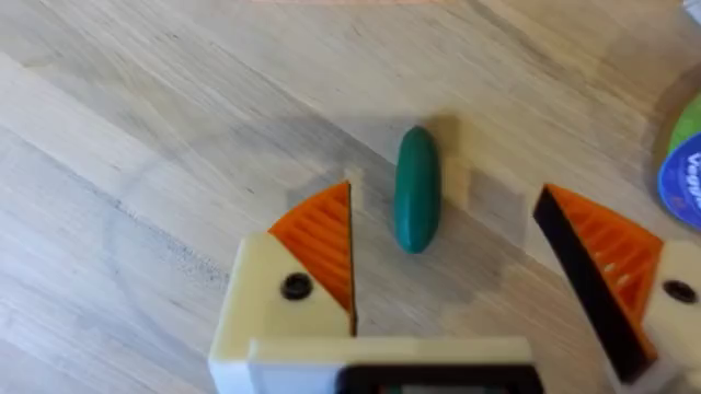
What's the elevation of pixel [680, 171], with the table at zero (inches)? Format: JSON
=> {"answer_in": 1.6}
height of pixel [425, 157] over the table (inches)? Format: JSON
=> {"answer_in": 1.3}
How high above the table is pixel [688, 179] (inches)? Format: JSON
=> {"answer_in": 1.7}
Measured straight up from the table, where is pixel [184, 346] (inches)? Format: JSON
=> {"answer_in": 0.0}
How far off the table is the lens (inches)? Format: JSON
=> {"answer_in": 12.2}
